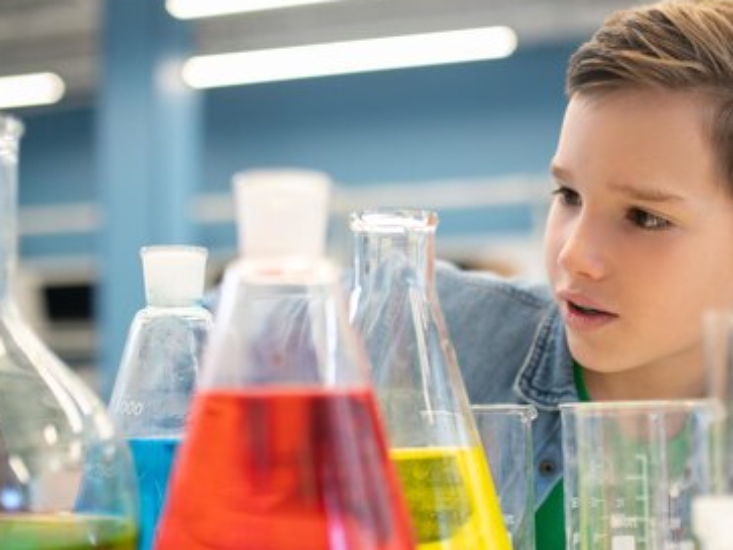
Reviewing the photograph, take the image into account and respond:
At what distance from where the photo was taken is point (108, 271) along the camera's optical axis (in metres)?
5.61

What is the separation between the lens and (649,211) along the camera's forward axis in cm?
83

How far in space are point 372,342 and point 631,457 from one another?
0.13 m

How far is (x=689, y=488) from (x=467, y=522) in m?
0.11

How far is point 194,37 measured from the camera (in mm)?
6656

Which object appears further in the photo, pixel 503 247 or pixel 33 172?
pixel 33 172

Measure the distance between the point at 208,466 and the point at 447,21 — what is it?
6101mm

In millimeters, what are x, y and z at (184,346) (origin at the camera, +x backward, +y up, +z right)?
(-613, -36, -91)

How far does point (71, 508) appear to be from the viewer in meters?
0.47

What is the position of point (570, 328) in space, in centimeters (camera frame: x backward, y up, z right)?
(-86, -4, 15)

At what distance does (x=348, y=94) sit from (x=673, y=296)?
251 inches

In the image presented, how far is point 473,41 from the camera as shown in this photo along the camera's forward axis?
6.39 metres

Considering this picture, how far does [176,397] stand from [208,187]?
6931mm

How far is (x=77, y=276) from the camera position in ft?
21.4

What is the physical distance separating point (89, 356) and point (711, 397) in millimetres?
6294

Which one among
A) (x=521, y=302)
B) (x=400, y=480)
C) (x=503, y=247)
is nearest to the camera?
(x=400, y=480)

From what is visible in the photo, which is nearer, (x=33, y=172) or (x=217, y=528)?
(x=217, y=528)

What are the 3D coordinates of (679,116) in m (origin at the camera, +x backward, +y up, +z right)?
(-0.84, 0.11, 0.22)

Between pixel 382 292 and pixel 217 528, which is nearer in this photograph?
pixel 217 528

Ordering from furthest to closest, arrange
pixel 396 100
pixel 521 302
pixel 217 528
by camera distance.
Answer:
pixel 396 100
pixel 521 302
pixel 217 528

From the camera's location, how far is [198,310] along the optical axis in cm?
62

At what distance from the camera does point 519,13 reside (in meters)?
6.23

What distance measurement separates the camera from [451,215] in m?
6.81
